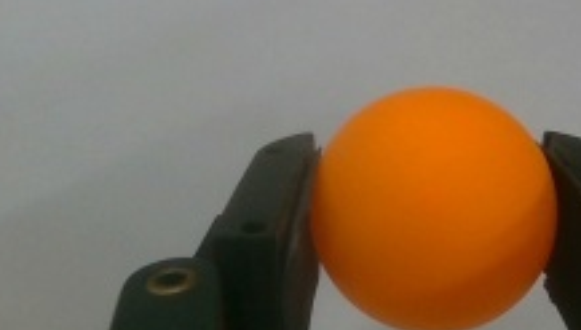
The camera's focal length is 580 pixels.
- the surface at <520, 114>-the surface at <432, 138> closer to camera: The surface at <432, 138>.
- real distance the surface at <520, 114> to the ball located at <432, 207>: 188 mm.
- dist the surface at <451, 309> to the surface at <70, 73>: 187 mm.
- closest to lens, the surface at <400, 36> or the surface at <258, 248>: The surface at <258, 248>.
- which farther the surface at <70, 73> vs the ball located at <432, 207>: The surface at <70, 73>.
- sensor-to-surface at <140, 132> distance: 215 mm.
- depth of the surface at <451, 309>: 76 mm.
